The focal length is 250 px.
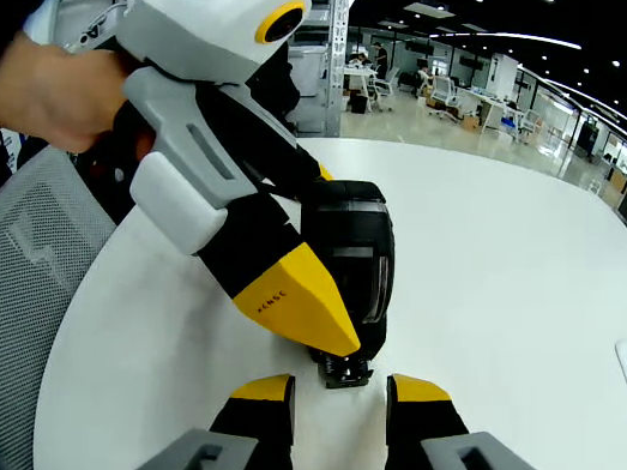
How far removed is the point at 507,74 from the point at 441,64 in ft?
4.955

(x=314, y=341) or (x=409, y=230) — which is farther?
(x=409, y=230)

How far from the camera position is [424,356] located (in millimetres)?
134

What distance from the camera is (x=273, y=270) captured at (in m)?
0.074

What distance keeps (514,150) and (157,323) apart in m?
4.364

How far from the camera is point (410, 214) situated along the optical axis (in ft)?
0.814

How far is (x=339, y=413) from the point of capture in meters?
0.112

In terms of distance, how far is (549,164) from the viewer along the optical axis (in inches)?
103.27

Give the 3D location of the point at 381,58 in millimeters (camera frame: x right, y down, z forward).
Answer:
(1351, -3911, 4414)

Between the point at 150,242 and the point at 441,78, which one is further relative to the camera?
the point at 441,78

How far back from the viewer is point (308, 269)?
0.081 meters

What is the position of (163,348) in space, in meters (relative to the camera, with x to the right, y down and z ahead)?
(-0.105, 0.074, 0.139)

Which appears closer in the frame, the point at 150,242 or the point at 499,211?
the point at 150,242

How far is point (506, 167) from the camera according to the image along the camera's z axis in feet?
1.268

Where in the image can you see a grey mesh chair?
(16,293)

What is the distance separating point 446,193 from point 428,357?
22.1 cm

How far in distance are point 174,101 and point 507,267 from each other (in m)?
0.274

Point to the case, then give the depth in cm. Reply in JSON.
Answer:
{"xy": [357, 258], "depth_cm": 9.9}

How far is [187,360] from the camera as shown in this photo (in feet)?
0.442
